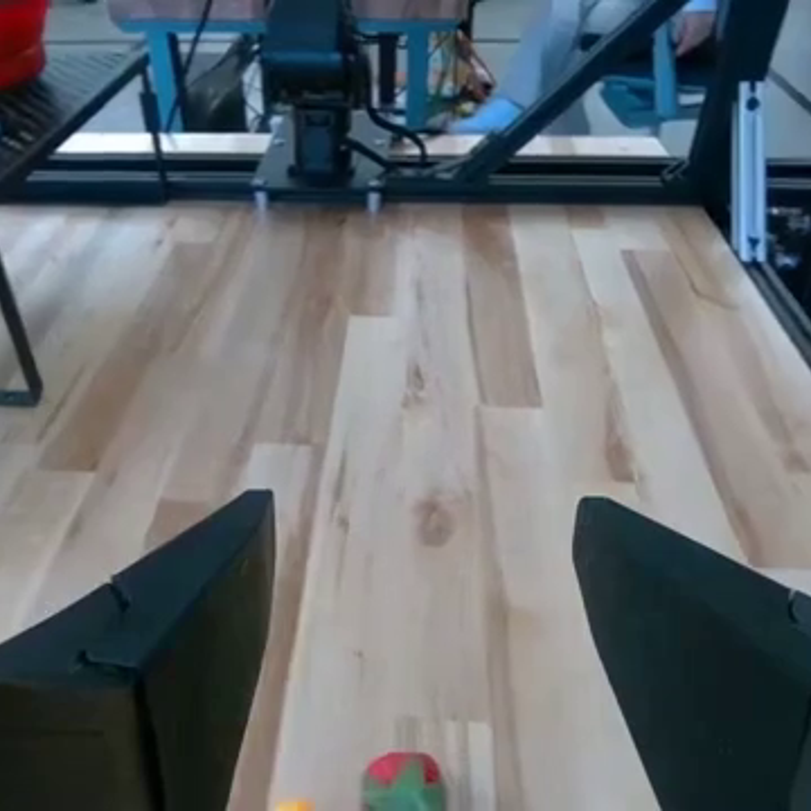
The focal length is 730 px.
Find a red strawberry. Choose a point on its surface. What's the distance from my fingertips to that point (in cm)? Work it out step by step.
Where the fingertips would meet: at (428, 540), depth: about 11.0 cm
Red strawberry: at (404, 773), depth: about 26.4 cm
Forward = object depth - fingertip depth = 26.4 - 11.0 = 15.4 cm
Right of the fingertips: about 0.6 cm
Down from the fingertips: about 11.2 cm
Straight-line distance = sqrt(forward^2 + right^2 + down^2) = sqrt(15.4^2 + 0.6^2 + 11.2^2) = 19.1 cm
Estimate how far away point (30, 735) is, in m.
0.04
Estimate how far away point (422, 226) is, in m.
0.67
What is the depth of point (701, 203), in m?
0.69
